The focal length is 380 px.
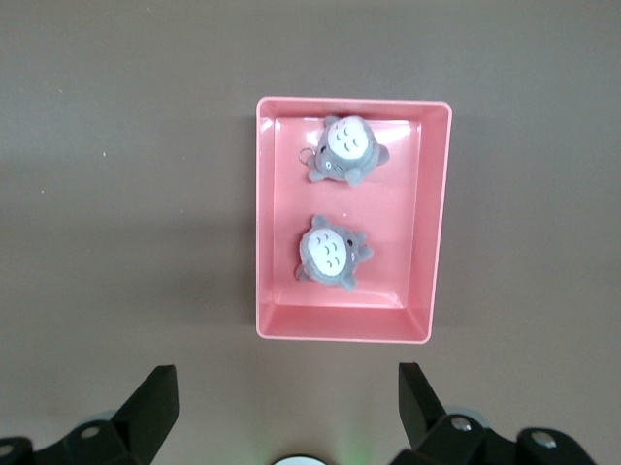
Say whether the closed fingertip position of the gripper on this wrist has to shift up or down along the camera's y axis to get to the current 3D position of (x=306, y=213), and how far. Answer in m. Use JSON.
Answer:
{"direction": "up", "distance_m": 0.092}

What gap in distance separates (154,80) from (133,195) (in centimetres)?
17.7

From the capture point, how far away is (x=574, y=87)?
21.26 inches

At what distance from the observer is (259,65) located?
54.7cm

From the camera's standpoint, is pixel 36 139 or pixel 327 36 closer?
pixel 327 36

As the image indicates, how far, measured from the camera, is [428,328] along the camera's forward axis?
1.687 feet

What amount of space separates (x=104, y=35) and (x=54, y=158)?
0.663 feet

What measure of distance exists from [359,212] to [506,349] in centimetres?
33.8

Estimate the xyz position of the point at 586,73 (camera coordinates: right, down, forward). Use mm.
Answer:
(394, -232, 536)

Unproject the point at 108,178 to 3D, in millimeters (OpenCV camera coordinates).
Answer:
(-320, -87, 584)

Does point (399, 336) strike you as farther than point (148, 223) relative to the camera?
No

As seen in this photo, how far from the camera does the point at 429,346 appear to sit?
623mm

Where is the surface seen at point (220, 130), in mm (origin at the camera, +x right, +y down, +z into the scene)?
(-139, -157, 566)

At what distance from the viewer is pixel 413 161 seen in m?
0.566

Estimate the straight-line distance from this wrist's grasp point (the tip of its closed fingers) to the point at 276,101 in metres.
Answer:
0.382

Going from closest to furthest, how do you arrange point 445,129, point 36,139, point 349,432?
point 445,129
point 36,139
point 349,432

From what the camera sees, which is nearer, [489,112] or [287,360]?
[489,112]

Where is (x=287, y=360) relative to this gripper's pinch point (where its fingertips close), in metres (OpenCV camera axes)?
(-0.031, 0.155, 0.470)

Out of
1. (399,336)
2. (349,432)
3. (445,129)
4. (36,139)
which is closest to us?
(445,129)

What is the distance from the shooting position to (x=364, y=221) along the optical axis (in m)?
0.587

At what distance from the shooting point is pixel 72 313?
62.9 centimetres

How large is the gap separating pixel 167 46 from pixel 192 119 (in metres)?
0.109

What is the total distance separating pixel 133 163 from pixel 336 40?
0.357 metres

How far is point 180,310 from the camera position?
62.3 cm

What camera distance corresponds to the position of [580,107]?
1.787 ft

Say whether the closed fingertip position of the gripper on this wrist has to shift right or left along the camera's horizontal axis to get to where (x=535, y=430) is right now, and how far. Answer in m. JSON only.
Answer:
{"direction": "right", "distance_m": 0.070}

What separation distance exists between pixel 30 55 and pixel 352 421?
77.5 cm
